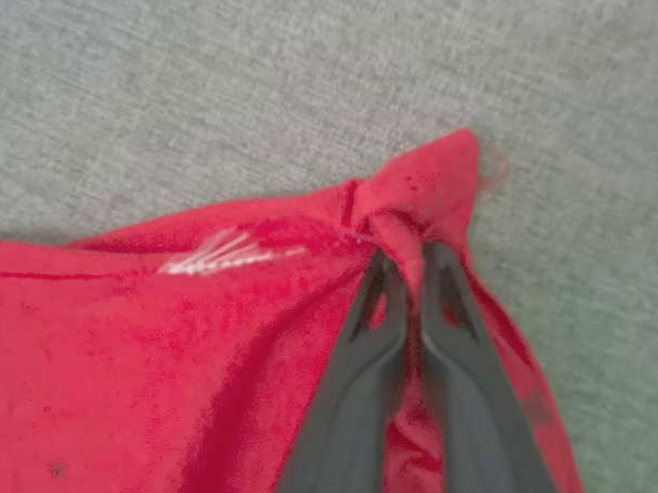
(1) The spot at pixel <122, 13> or the spot at pixel <622, 160>, which one's closer?
Solution: The spot at pixel <622, 160>
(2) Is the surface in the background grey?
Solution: Yes, it is grey.
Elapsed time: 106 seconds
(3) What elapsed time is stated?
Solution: 106 seconds
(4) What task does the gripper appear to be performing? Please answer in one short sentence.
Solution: The gripper appears to be grasping a red cloth in order to manipulate it.
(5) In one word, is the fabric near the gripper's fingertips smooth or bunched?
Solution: Bunched
(6) Now find how far the spot at pixel <622, 160> is from the garment at <425, 179>. Measure in cm. No need to be exact.
Solution: Roughly 4 cm
